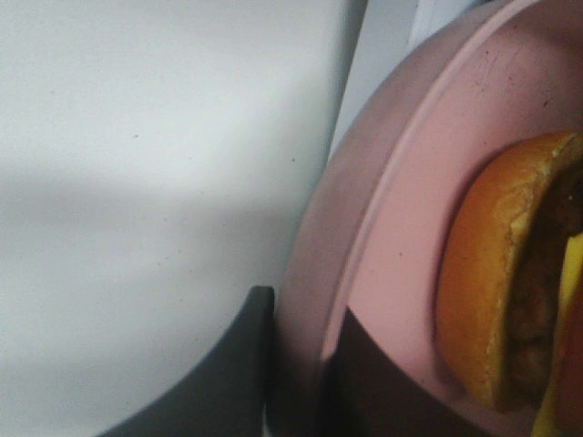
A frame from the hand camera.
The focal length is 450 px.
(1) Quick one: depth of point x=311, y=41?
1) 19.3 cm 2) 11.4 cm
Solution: 1
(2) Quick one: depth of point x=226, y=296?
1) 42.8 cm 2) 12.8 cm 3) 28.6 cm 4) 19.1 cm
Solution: 4
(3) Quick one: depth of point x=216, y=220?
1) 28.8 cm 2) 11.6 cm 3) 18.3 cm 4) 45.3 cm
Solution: 3
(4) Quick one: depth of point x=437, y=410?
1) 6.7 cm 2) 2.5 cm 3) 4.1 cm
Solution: 1
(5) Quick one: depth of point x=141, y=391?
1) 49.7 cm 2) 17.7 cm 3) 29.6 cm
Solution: 2
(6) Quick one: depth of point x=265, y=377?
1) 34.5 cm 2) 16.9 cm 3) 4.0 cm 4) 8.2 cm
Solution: 4
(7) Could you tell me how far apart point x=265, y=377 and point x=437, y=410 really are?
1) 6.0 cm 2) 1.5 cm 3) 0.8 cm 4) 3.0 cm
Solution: 4
